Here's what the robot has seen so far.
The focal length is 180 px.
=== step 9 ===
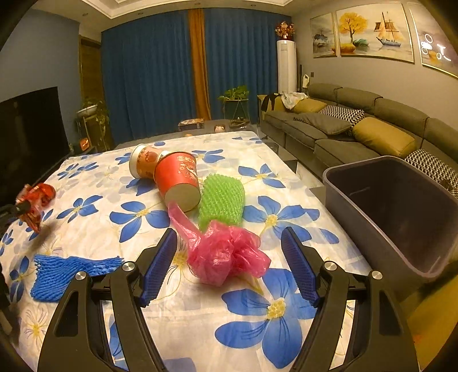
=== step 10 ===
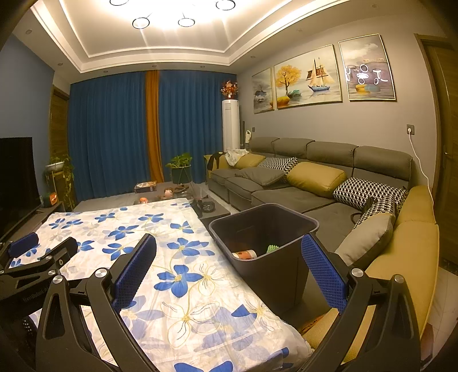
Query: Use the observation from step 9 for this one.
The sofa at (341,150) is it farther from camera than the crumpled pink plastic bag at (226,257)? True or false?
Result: True
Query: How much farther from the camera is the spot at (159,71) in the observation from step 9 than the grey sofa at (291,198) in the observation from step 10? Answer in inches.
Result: 37.7 in
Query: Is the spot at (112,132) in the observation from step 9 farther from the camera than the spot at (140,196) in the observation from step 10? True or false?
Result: True
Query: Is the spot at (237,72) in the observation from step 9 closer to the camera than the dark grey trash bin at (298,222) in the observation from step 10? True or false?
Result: False
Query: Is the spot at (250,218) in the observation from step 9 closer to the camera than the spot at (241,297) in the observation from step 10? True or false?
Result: True
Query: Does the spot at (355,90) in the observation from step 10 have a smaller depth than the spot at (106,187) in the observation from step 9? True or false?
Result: False
